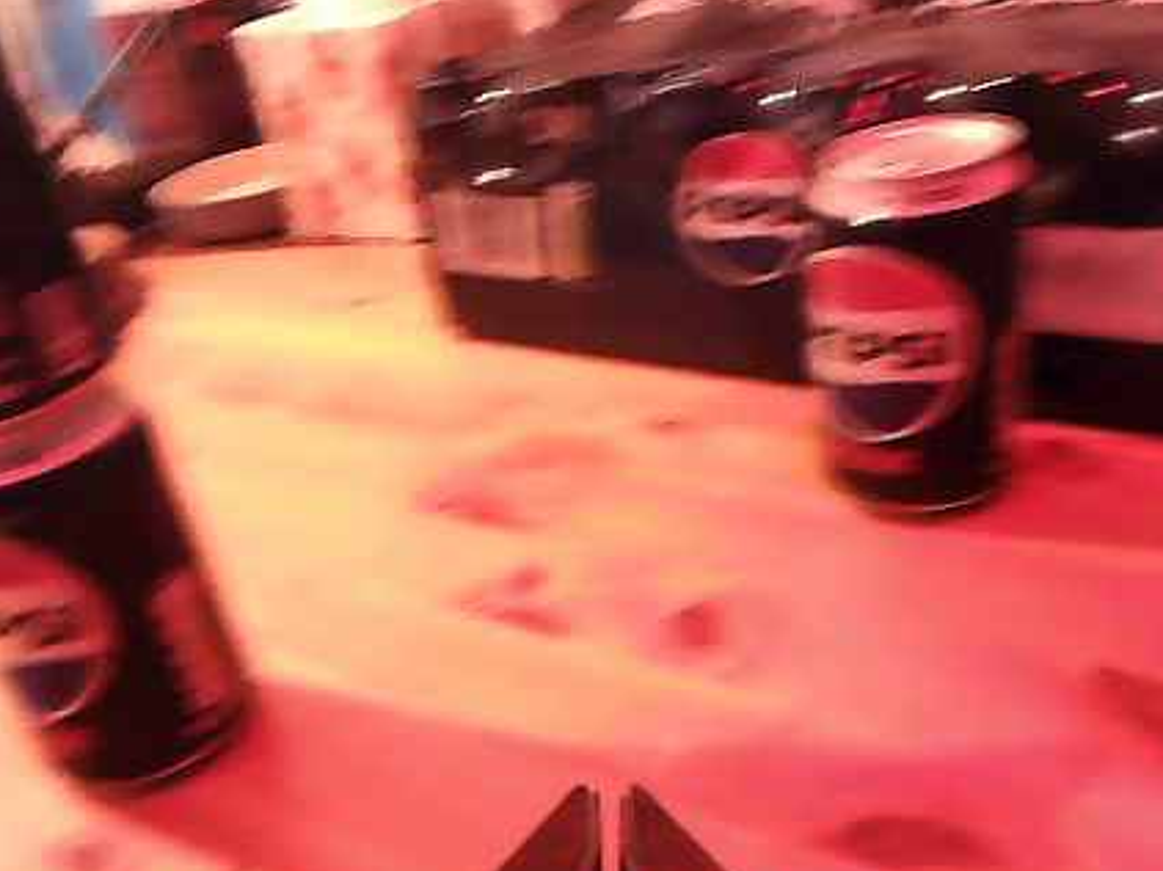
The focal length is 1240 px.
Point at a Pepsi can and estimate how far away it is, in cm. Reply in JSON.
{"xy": [910, 279], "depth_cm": 36.7}
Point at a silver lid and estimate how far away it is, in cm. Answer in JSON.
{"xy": [930, 164], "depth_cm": 36.3}
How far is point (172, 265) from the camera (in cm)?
79.5
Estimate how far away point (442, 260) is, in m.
0.589
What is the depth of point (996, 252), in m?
0.365
